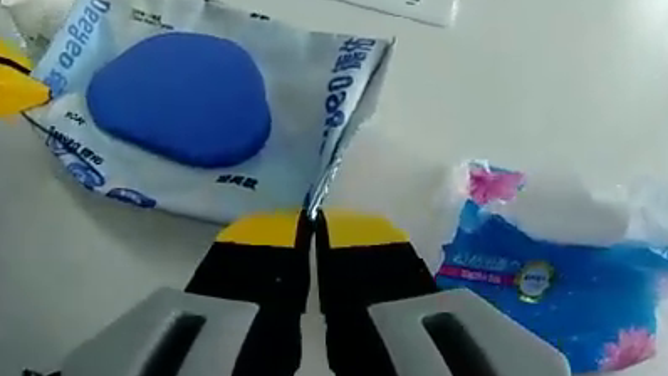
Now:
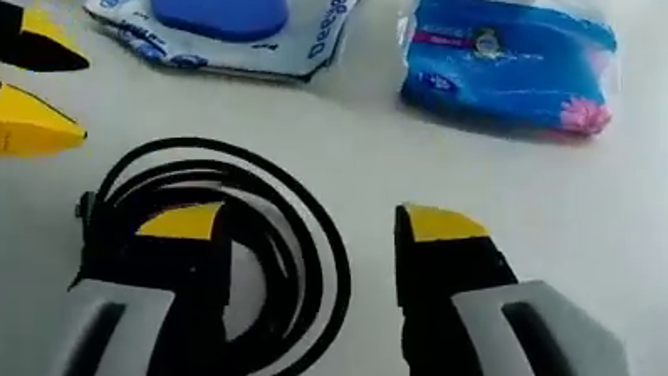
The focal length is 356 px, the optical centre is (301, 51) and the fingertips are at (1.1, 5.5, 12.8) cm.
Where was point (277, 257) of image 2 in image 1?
out of view
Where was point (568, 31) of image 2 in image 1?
[642, 263]
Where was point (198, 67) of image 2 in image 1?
[145, 208]
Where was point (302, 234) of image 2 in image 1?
out of view
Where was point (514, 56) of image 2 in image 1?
[565, 293]
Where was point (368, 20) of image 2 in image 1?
[383, 176]
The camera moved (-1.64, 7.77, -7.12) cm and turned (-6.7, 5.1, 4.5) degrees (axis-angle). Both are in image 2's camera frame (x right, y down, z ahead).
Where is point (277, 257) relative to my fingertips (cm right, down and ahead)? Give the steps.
Same point in image 1: out of view, so can't triangulate
Depth ≈ 13.8 cm
Right of the camera ≈ -1.1 cm
Down from the camera ≈ 9.1 cm
From the fingertips = (right, down, depth) - fingertips = (-1.1, 9.1, 13.8) - (1.1, 5.5, 12.8) = (-2.2, 3.6, 1.0) cm
Is that point where the fingertips would close? no
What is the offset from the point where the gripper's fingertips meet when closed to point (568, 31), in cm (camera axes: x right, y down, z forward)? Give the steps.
Same point in image 1: (642, 263)
Lens distortion: too large to triangulate
Depth ≈ 16.4 cm
Right of the camera ≈ 15.4 cm
Down from the camera ≈ -1.2 cm
From the fingertips = (right, down, depth) - fingertips = (15.4, -1.2, 16.4) - (1.1, 5.5, 12.8) = (14.3, -6.7, 3.6) cm
Is that point where the fingertips would close? no
